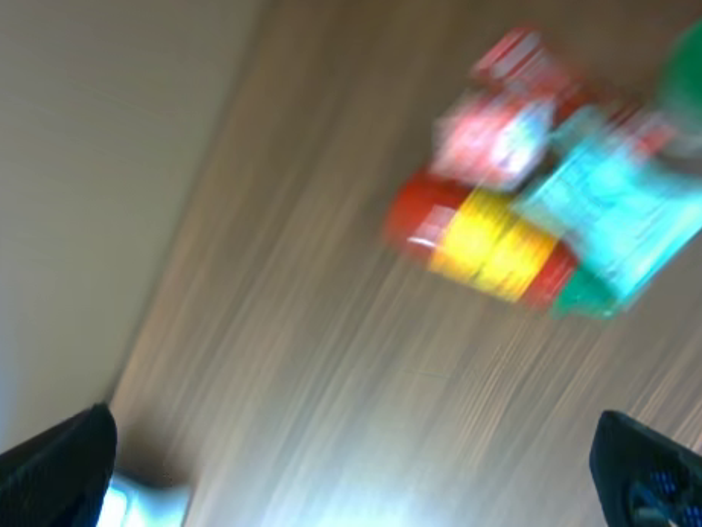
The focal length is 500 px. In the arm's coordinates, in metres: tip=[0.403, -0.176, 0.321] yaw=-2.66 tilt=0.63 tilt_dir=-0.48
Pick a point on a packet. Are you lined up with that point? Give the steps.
Packet: at (626, 209)
Where the gripper would land if lowered straight down: (513, 323)
Gap right in the image ≈ 0.083 m
Gap up in the image ≈ 0.086 m
Image right, in the arm's axes = (cos(yaw), sin(yaw)) = (cos(-2.66), sin(-2.66)) = (-0.886, -0.463)
Image up, in the arm's axes = (-sin(yaw), cos(yaw)) = (0.463, -0.886)
Move = gap right × image right + gap up × image up = 0.083 × (-0.886, -0.463) + 0.086 × (0.463, -0.886) = (-0.034, -0.115) m
Target = tip + move = (0.403, -0.176) + (-0.034, -0.115) = (0.369, -0.291) m
Length of the move = √((-0.034)² + (-0.115)²) = 0.120 m
Lined up (within 0.02 m)? 0.120 ≥ 0.02, so no
